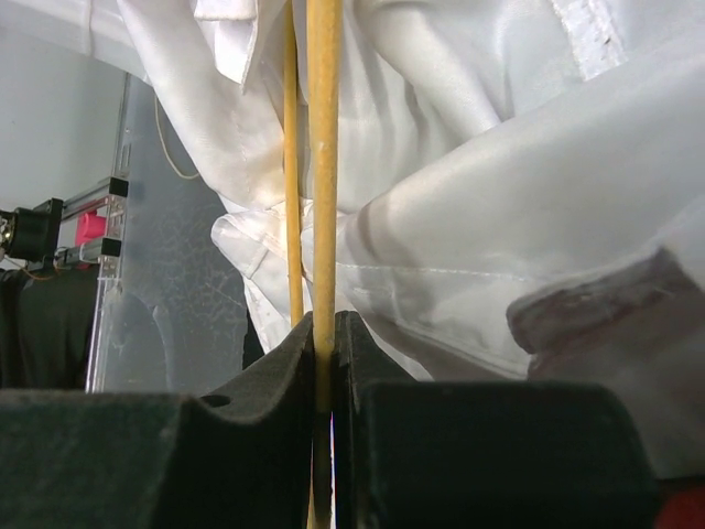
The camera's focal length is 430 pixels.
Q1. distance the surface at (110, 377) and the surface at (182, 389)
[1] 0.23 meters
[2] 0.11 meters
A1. [1] 0.23 meters

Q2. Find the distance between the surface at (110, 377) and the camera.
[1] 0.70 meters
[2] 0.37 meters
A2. [1] 0.70 meters

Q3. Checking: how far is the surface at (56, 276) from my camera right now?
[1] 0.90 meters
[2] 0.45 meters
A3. [1] 0.90 meters

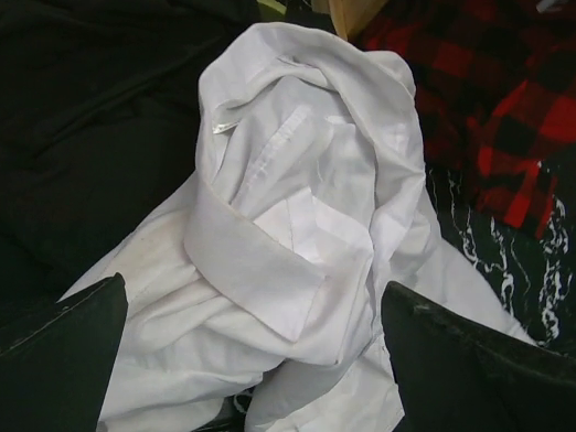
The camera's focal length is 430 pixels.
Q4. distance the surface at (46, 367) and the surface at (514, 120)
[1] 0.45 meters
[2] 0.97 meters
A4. [1] 0.45 meters

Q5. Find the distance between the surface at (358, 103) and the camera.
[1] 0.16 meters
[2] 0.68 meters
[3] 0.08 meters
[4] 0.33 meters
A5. [4] 0.33 meters

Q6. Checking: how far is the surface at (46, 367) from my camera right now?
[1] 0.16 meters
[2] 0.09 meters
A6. [2] 0.09 meters

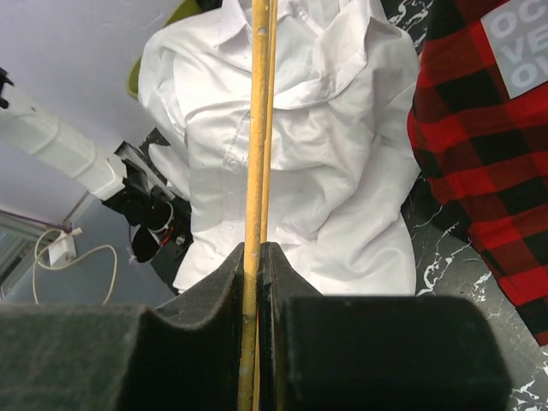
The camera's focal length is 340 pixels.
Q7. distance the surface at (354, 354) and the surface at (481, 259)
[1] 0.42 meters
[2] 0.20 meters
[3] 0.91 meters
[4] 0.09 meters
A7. [1] 0.42 meters

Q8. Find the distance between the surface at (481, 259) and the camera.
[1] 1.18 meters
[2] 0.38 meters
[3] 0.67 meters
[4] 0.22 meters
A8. [2] 0.38 meters

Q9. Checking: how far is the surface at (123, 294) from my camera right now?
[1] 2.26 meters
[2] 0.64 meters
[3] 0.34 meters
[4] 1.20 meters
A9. [2] 0.64 meters

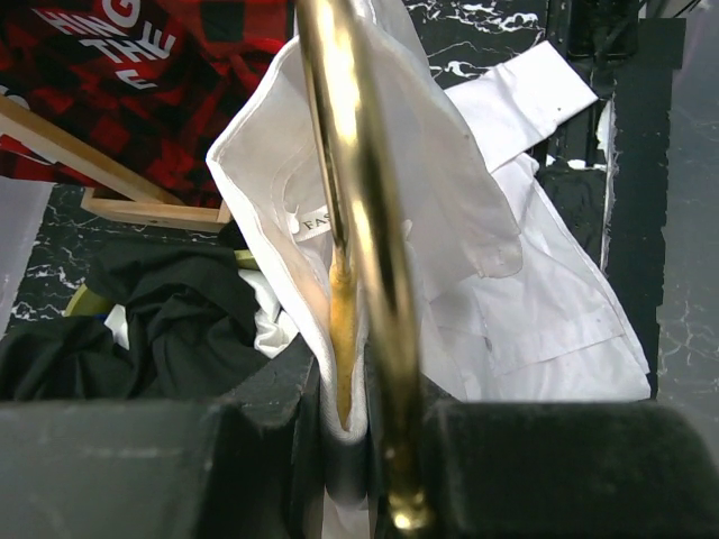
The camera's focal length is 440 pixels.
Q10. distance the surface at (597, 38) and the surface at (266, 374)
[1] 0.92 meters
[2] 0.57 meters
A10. [2] 0.57 meters

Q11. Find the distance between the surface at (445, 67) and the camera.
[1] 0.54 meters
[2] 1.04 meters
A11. [1] 0.54 meters

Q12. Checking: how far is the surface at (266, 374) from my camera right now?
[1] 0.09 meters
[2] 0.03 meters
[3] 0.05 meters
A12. [1] 0.09 meters

